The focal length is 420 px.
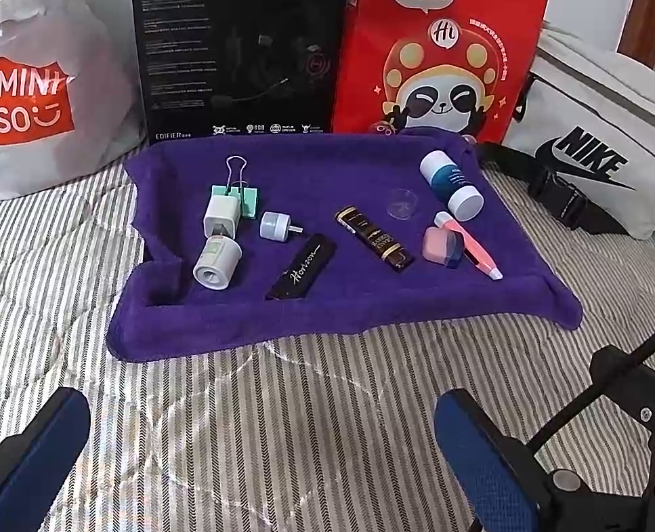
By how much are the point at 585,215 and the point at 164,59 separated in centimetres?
49.9

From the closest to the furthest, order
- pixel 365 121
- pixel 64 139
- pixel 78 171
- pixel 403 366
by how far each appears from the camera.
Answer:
pixel 403 366 → pixel 64 139 → pixel 78 171 → pixel 365 121

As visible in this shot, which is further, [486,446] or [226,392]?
[226,392]

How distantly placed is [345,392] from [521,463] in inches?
8.10

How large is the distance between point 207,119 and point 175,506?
1.222ft

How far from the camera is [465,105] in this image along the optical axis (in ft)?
1.462

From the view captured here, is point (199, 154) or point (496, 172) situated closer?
point (199, 154)

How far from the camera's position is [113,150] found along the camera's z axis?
0.392 meters

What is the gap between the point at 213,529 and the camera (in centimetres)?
20.0

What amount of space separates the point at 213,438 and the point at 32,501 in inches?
7.39

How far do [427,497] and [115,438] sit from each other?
0.204 meters

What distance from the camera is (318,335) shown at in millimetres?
300

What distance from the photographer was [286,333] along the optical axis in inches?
11.09

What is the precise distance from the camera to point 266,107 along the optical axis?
16.68 inches

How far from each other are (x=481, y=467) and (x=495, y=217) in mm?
342

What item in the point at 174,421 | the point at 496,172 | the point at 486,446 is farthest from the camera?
the point at 496,172

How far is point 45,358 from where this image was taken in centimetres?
24.9

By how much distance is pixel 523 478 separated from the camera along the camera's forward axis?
72 millimetres

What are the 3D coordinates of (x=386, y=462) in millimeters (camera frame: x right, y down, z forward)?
(41, 125, 245)

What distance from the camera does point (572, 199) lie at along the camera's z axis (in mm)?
428

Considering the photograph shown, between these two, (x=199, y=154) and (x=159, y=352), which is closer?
(x=159, y=352)

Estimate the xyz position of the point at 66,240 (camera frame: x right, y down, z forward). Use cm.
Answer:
(-23.6, -2.4, 32.5)

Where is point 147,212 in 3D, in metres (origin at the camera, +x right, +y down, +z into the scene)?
(-0.142, -0.043, 0.306)
